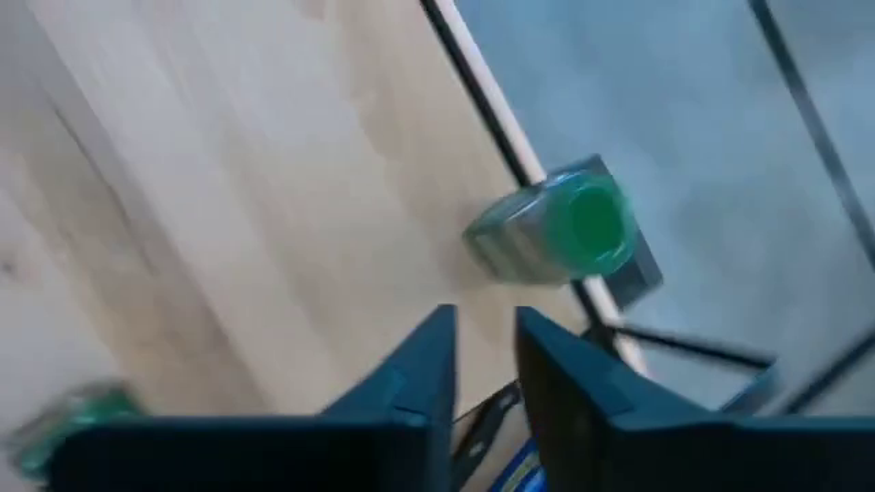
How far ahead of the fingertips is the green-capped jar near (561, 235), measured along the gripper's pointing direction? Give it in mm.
71 millimeters
